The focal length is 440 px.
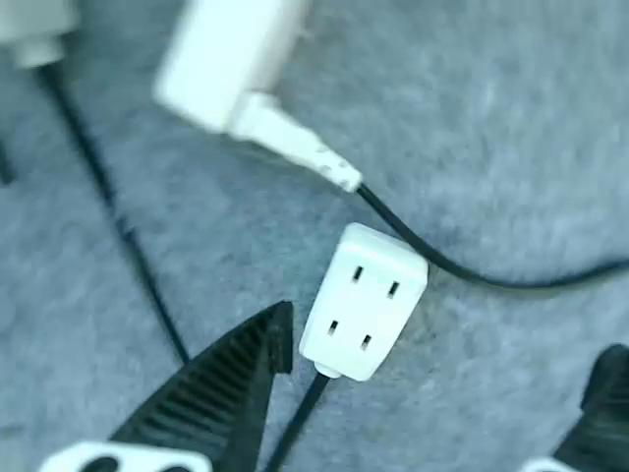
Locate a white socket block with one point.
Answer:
(364, 300)

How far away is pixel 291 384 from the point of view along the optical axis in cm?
17.9

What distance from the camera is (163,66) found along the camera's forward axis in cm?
15.3

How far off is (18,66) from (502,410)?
22.0cm

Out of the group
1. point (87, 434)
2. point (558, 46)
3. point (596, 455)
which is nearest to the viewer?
point (596, 455)

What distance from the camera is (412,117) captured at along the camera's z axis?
14.4cm

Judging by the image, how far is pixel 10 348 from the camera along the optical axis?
0.641 ft

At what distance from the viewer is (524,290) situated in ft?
0.507

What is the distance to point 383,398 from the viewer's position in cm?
17.3

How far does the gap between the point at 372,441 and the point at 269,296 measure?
0.072 meters

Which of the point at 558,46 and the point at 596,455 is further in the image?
the point at 558,46

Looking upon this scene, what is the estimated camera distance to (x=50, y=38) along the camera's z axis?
5.99 inches

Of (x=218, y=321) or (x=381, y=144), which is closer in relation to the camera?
(x=381, y=144)

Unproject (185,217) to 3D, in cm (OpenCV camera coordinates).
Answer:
(-5.3, -0.7, 16.6)

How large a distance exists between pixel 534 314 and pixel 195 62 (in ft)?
0.451

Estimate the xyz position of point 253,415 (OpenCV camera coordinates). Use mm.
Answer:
(-16, 38, 94)

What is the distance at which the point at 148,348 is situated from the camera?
186 mm

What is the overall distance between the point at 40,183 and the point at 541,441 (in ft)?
0.705
